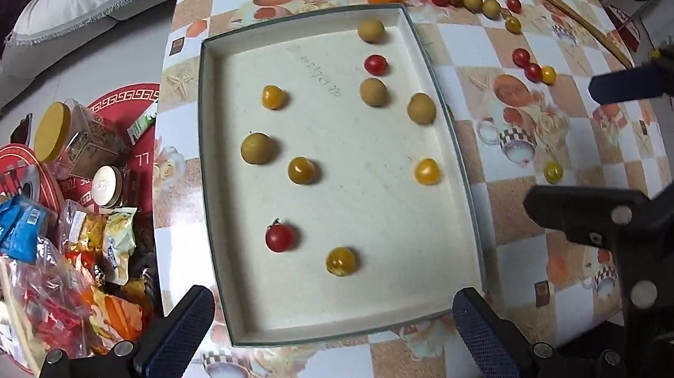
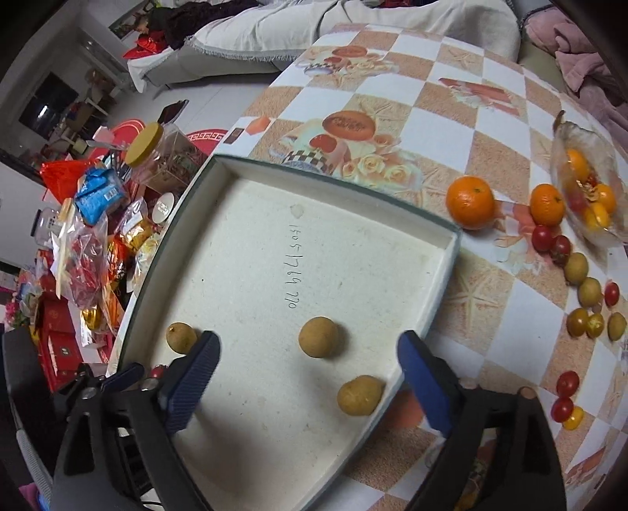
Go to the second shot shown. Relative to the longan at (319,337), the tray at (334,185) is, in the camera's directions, 1.1 cm right, 9.7 cm up and 1.7 cm forward.
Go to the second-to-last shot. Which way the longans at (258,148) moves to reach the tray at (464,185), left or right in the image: right.
